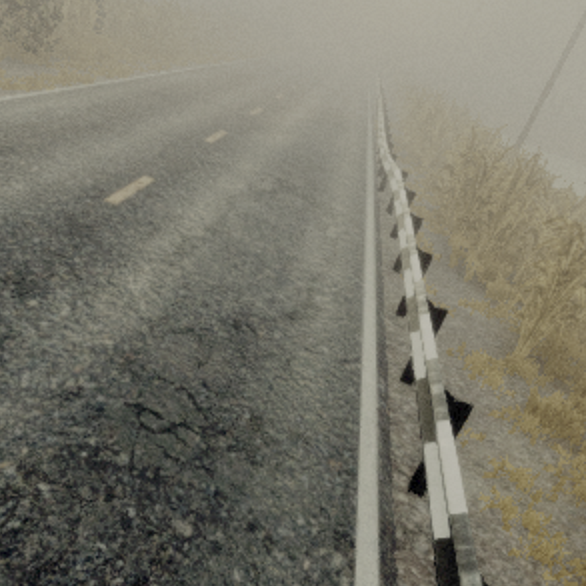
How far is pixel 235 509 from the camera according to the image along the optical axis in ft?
13.0

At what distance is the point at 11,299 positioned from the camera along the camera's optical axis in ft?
17.7

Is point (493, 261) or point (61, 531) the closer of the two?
point (61, 531)

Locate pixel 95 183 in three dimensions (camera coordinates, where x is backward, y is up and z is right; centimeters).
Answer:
(-909, 146, -277)

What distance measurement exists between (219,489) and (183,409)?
0.89 m

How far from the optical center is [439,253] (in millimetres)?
12956

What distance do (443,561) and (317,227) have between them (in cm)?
804

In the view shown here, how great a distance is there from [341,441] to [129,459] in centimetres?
192

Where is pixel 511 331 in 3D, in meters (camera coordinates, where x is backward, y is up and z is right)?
(-9.92, -0.65, 3.22)

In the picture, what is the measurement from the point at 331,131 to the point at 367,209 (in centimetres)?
905

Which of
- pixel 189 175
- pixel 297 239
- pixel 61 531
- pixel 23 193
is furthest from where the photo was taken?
pixel 189 175

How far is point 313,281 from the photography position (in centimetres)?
852

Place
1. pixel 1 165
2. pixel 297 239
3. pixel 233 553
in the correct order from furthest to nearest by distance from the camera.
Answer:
1. pixel 297 239
2. pixel 1 165
3. pixel 233 553

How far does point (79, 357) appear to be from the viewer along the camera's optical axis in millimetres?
4928

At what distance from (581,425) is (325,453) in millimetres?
3642

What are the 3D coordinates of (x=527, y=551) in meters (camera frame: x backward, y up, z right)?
(-4.98, -2.07, 1.86)

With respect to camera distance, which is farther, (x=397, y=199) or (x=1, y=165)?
(x=397, y=199)

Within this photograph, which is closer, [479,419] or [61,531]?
[61,531]

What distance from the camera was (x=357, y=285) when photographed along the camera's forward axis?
29.8 feet

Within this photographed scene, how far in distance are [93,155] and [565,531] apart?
334 inches

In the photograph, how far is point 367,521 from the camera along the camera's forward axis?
14.5ft

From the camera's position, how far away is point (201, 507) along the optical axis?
12.7ft

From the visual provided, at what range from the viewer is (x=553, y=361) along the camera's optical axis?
8657 millimetres
